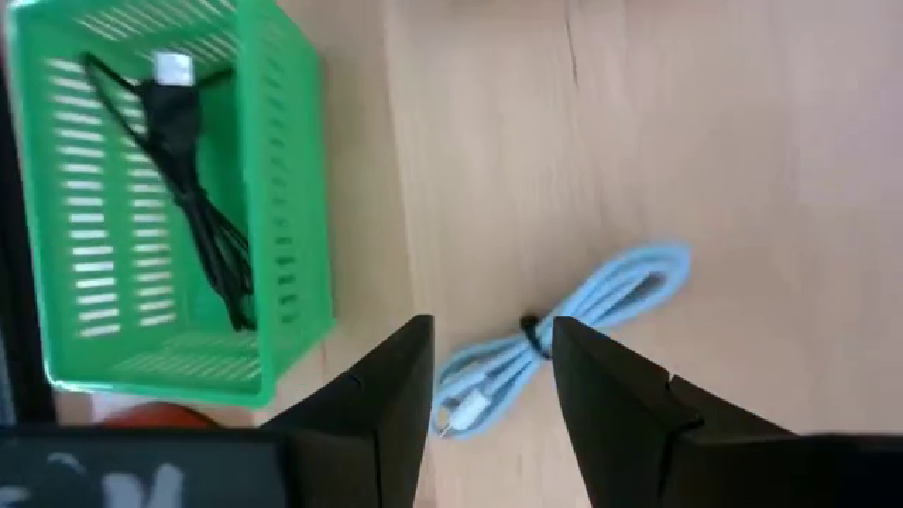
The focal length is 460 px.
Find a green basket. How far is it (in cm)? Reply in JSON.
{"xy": [138, 337], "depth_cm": 20.7}
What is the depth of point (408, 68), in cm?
18.6
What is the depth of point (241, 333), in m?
0.213
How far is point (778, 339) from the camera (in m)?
0.148
